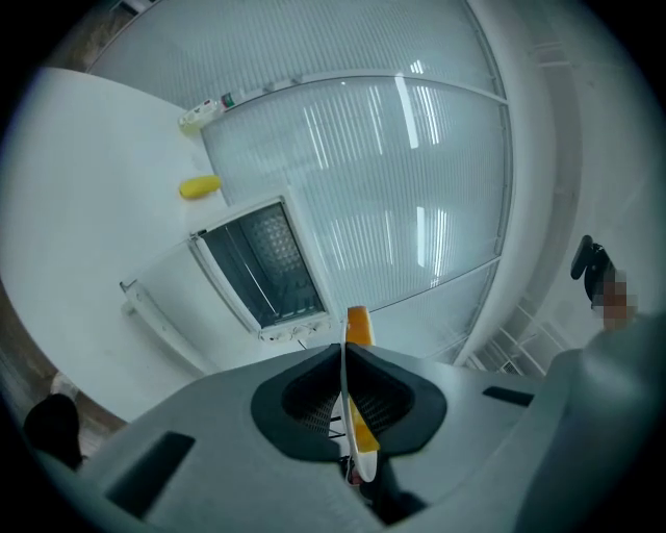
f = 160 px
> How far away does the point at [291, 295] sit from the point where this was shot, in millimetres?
581 mm
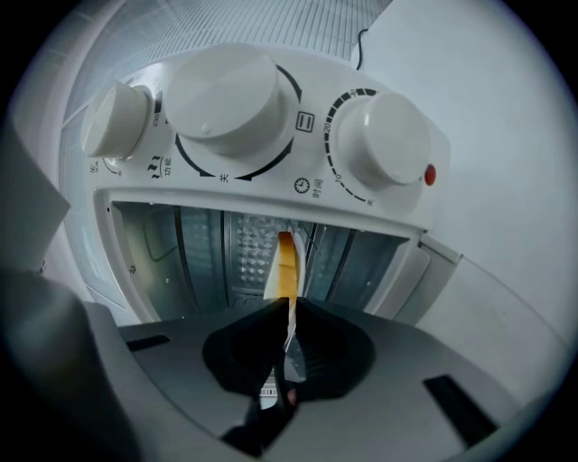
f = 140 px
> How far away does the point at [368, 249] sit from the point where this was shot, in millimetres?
134 mm
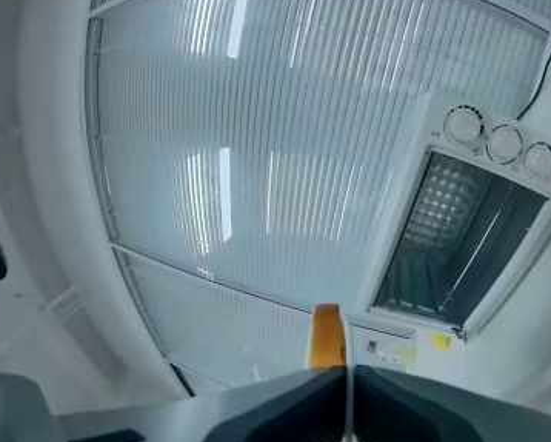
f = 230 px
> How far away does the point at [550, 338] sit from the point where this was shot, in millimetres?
148 mm
